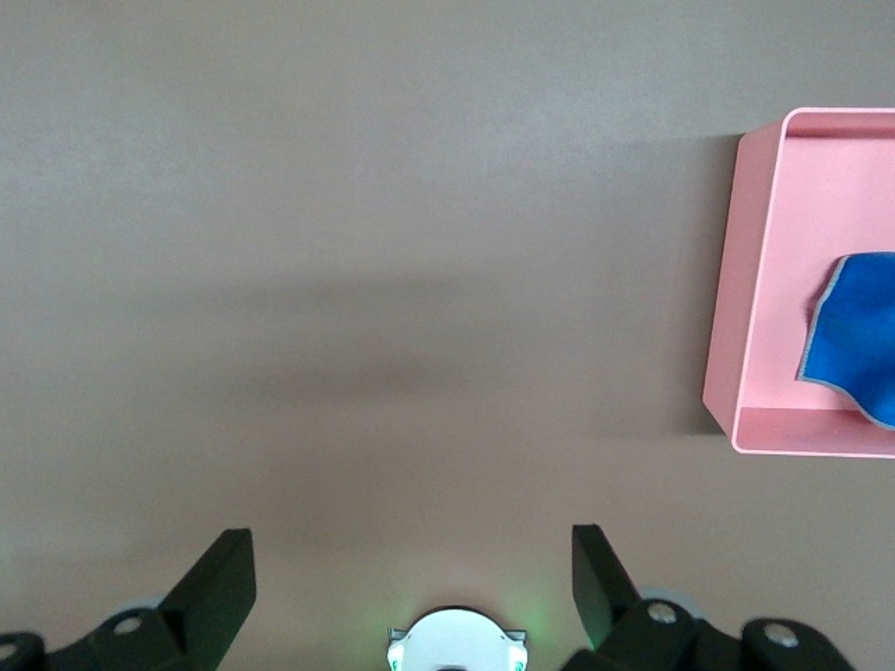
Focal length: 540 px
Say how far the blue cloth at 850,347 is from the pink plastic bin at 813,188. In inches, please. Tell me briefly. Roughly 6.8 inches in a straight line.
